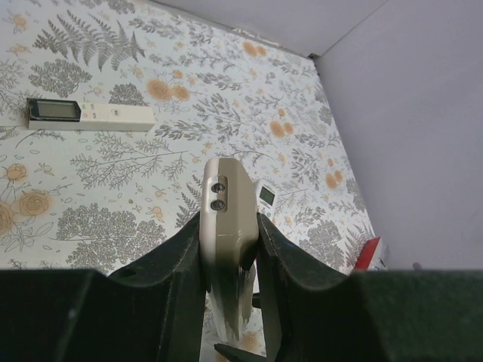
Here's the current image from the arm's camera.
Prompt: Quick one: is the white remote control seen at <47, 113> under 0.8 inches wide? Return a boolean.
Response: False

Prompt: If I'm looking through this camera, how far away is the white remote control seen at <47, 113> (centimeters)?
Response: 33.7 centimeters

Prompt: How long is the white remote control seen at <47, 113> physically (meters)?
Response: 0.148 meters

